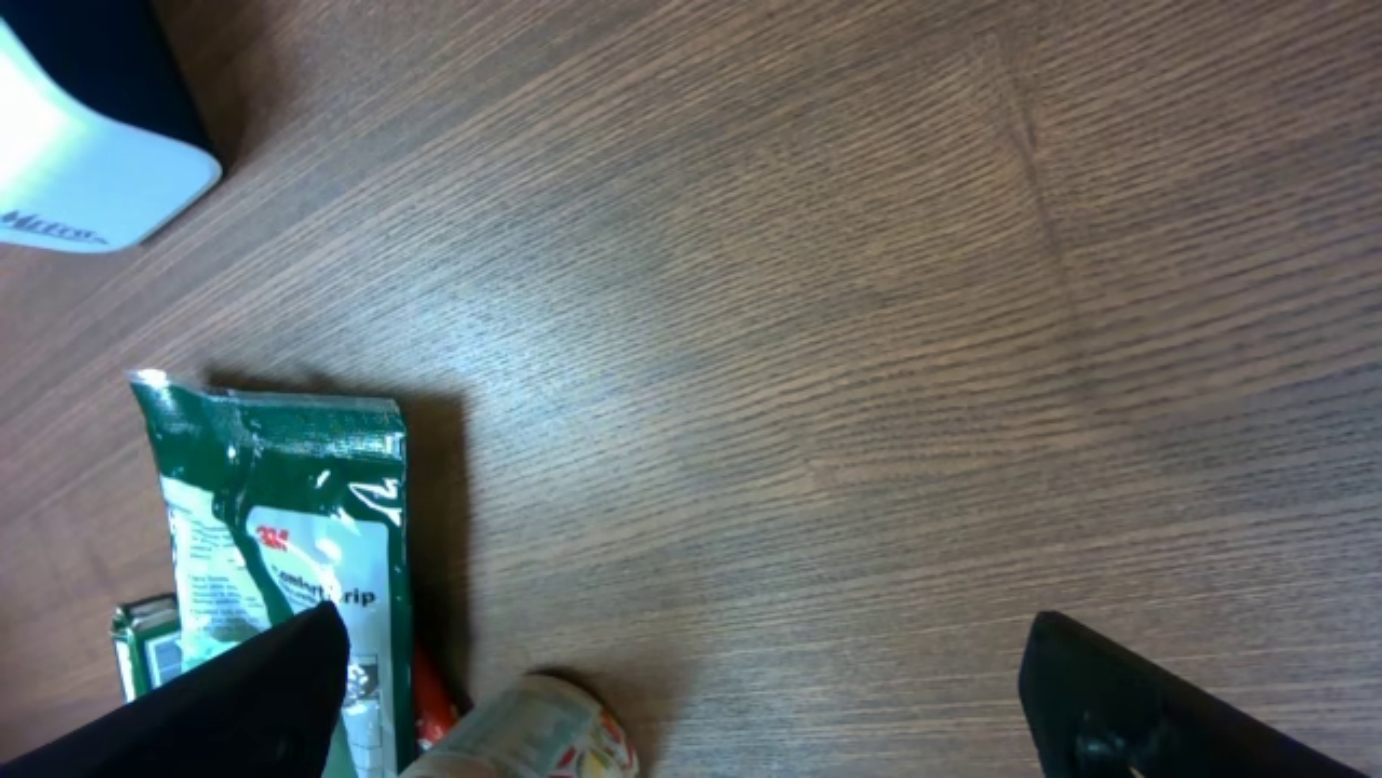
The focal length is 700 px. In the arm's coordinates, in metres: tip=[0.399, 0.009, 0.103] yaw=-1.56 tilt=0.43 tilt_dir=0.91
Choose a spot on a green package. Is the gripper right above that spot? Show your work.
Green package: pixel (281, 463)
Spot straight below the gripper: (821, 448)
Offset right in the picture ≈ -0.185 m
Offset up in the picture ≈ -0.018 m
Picture right, in the arm's axes = (cos(yaw), sin(yaw)) = (cos(-1.56), sin(-1.56)) = (0.011, -1.000)
Picture up, in the arm's axes = (-sin(yaw), cos(yaw)) = (1.000, 0.011)
Move = offset right × picture right + offset up × picture up = -0.185 × (0.011, -1.000) + (-0.018) × (1.000, 0.011) = (-0.020, 0.185) m
Target = tip + move = (0.399, 0.009) + (-0.020, 0.185) = (0.379, 0.194) m
Length of the move = √((-0.020)² + 0.185²) = 0.186 m
Lined up (within 0.02 m)? 0.186 ≥ 0.02, so no
